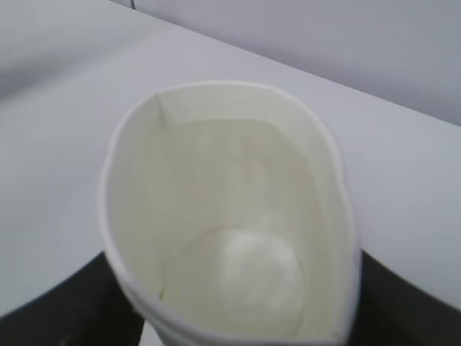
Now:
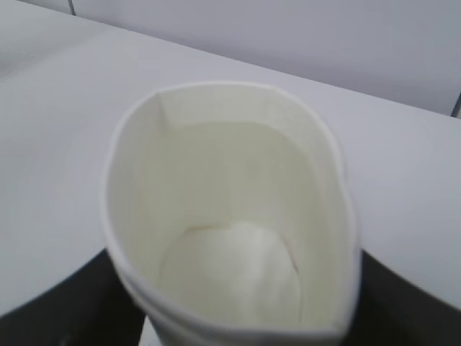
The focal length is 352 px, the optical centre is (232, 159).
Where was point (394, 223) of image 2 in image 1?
[448, 261]
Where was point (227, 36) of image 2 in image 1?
[280, 42]
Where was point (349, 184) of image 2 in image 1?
[404, 216]
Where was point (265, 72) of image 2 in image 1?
[317, 83]
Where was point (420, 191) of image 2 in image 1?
out of view
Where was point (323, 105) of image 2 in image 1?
[377, 125]
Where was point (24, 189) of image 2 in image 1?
[91, 197]
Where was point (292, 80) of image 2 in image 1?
[345, 94]
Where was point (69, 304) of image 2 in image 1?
on the gripper
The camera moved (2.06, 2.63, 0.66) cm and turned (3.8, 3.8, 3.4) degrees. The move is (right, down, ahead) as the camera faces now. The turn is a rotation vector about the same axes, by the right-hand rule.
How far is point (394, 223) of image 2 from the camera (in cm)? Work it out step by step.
Match in image 1: (448, 261)
Lens distortion: small
With the camera's turn undone = (448, 261) rotated by (-3.8, -3.8, -3.4) degrees = (427, 270)
Shift in y = 270 - 223 = 47 px
Pixels from centre = 270 - 159 = 111 px
Depth = (focal length · move down - pixels from centre · move ahead) / shift = (352 · 2.63 - 111 · 0.66) / 47 = (925.76 - 73.26) / 47 = 852.5 / 47 = 18.1 cm
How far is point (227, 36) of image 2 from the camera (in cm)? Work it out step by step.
Match in image 1: (280, 42)
Lens distortion: small
With the camera's turn undone = (280, 42) rotated by (-3.8, -3.8, -3.4) degrees = (250, 66)
Shift in y = 66 - 36 = 30 px
Pixels from centre = 66 - 159 = -93 px
Depth = (focal length · move down - pixels from centre · move ahead) / shift = (352 · 2.63 - (-93) · 0.66) / 30 = (925.76 - (-61.38)) / 30 = 987.14 / 30 = 32.9 cm
